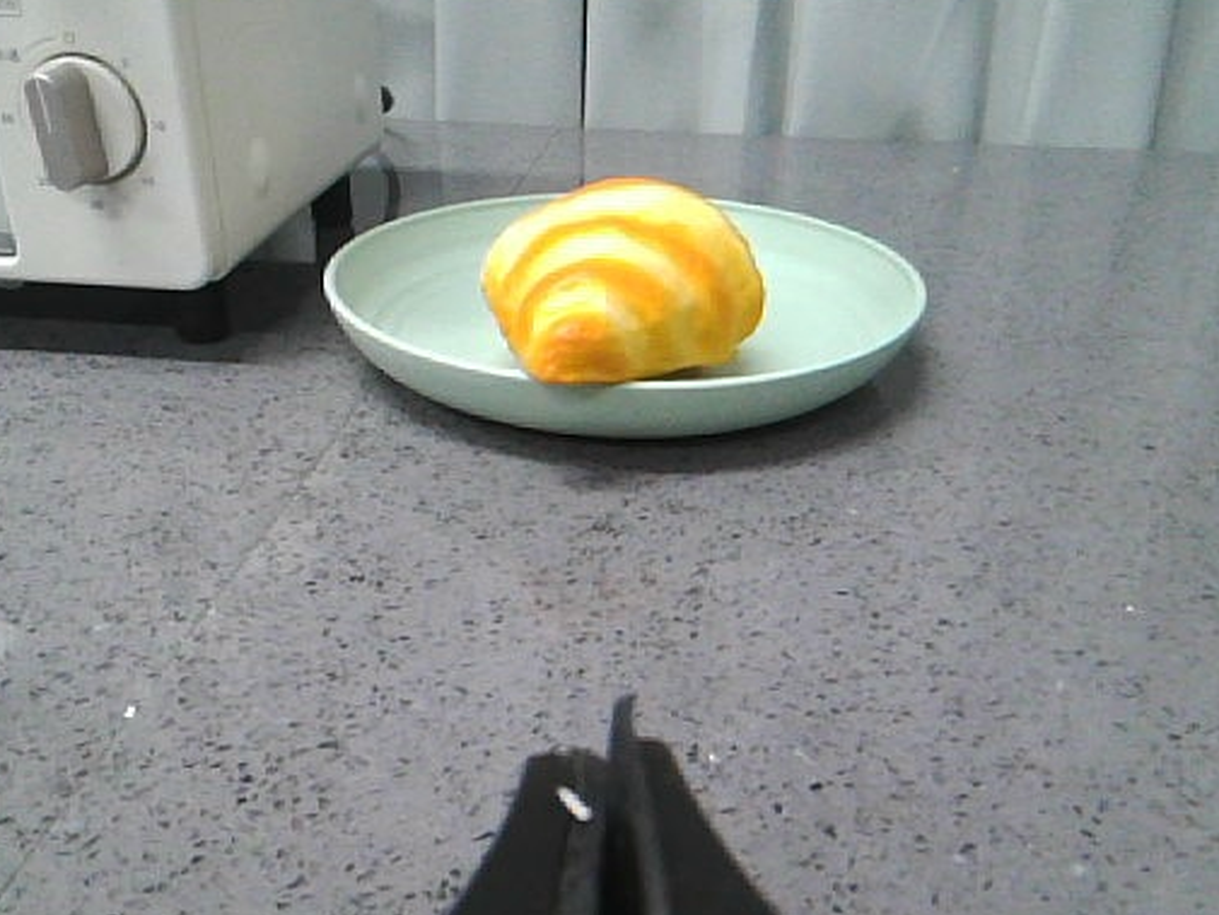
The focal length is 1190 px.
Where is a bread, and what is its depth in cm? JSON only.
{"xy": [626, 278], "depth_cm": 31.1}
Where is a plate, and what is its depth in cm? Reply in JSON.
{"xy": [401, 283], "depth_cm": 41.9}
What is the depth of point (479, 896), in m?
0.086
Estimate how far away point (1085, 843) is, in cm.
21.1
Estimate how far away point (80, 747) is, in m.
0.229
